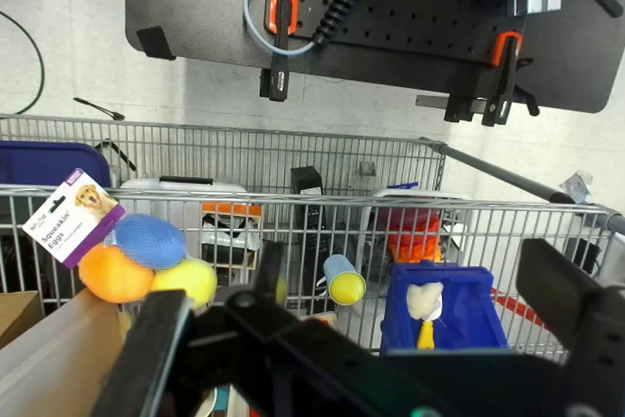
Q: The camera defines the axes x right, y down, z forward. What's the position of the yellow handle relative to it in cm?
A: (15.2, 19.7, 66.0)
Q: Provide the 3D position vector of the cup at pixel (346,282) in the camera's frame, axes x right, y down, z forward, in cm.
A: (2.6, 9.1, 54.9)
